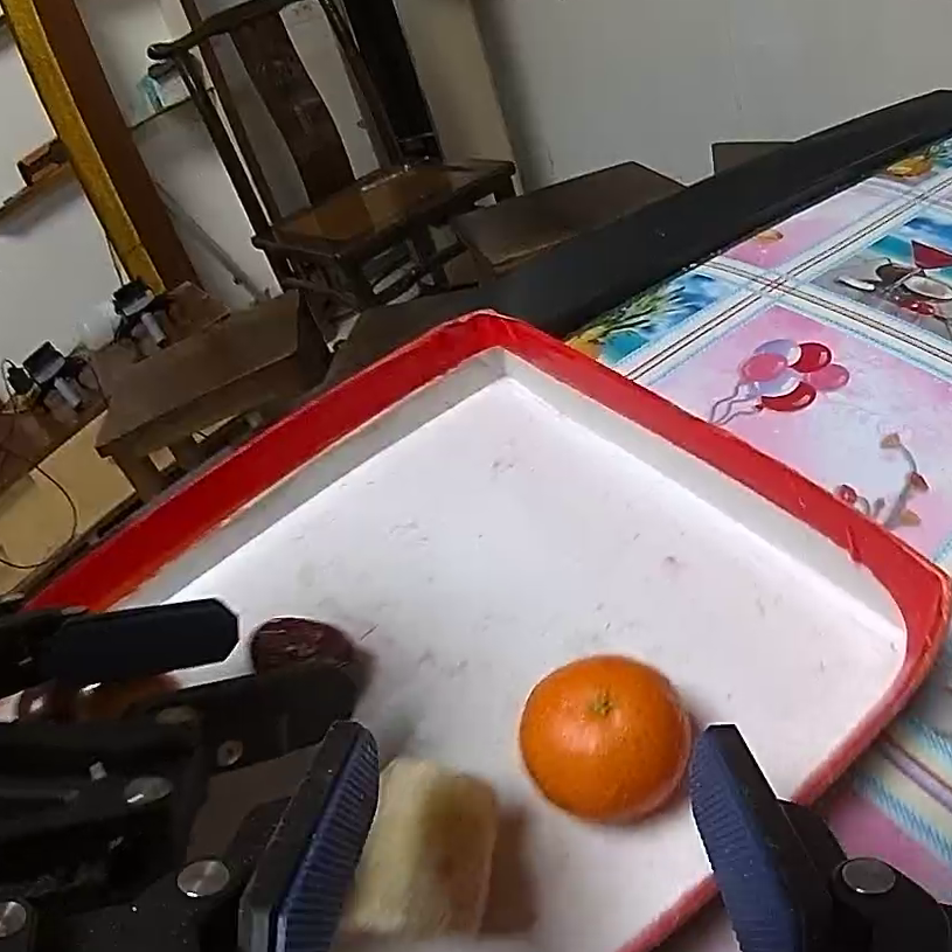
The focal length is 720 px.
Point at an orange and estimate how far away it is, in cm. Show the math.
Pixel: (604, 732)
Edge pixels: (566, 665), (645, 815)
Size in the image = sqrt((645 - 566)^2 + (815 - 665)^2) = 170 px
Physical size: about 3.6 cm
Depth = focal length * physical size / size in the image = 720 * 3.6 / 170 = 15.2 cm
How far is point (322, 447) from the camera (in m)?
0.259
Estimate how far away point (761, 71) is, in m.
1.182
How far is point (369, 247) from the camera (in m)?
1.196
